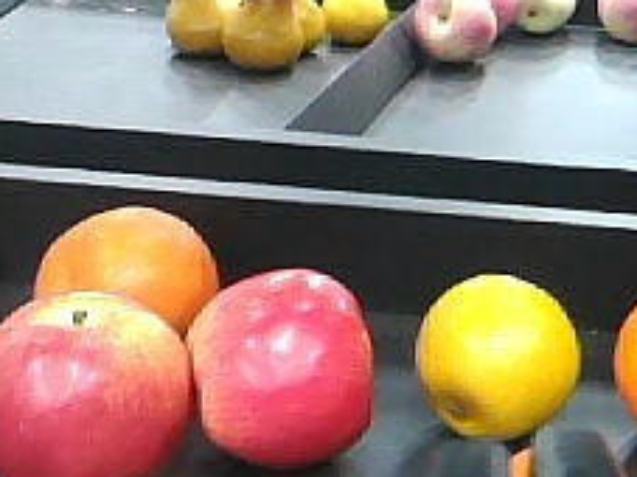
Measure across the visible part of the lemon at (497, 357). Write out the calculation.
Real span ~ 8.2 cm
Endpoints: (416, 357), (579, 357)
Span in the image = 579 - 416 = 163 px
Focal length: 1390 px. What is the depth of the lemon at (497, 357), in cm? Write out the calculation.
Distance = focal length * real span / span in the image = 1390 * 8.2 / 163 = 69.9 cm
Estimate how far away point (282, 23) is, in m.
1.337
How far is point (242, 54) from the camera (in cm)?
134.6
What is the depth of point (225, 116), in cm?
121.2
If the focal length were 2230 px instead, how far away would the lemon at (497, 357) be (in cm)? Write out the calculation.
Distance = focal length * real span / span in the image = 2230 * 8.2 / 163 = 112.2 cm
